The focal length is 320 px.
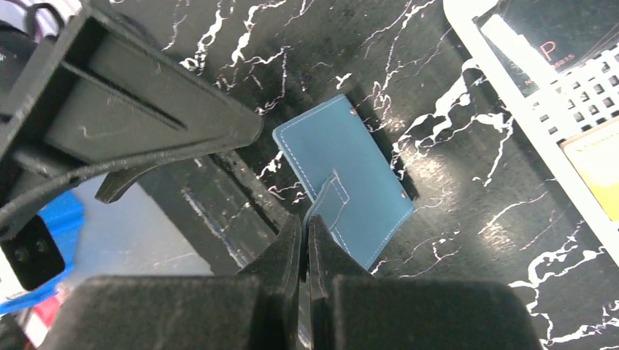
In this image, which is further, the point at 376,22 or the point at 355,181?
the point at 376,22

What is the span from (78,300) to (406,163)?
0.24 m

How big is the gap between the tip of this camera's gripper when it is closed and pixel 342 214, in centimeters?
4.5

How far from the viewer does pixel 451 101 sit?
225 mm

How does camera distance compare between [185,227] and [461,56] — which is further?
[185,227]

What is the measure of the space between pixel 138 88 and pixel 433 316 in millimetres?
143

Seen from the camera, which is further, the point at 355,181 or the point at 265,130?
the point at 265,130

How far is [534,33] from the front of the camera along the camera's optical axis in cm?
18.0

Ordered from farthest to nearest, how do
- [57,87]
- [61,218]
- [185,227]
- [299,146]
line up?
1. [61,218]
2. [185,227]
3. [299,146]
4. [57,87]

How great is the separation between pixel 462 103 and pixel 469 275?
0.453 ft

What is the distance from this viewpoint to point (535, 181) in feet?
0.71

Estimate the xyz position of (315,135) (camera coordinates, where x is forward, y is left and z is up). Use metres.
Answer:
(0.204, -0.004, 0.027)

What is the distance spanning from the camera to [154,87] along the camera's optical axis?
0.14 m

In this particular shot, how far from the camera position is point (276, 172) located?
0.31m

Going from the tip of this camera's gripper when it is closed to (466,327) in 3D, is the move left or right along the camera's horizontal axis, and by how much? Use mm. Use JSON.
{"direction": "right", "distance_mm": 17}

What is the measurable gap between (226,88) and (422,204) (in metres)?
0.21

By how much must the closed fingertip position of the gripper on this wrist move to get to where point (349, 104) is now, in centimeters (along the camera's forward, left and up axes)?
(9.5, -3.2, 7.6)

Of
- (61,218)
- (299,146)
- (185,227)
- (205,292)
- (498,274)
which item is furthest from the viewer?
(61,218)

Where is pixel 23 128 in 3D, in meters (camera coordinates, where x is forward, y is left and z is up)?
(0.115, 0.105, 0.018)

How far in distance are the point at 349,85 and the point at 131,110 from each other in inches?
6.61

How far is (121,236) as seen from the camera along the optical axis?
47.5 cm

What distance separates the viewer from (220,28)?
29.2 centimetres

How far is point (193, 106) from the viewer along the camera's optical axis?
0.460 ft

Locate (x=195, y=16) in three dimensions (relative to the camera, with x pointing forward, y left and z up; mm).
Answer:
(300, 110, 155)

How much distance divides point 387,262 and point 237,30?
25.0 centimetres

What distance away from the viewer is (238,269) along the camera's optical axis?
37.6cm

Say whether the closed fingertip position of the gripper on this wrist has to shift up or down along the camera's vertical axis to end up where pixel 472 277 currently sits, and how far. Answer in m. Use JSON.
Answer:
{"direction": "down", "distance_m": 0.062}
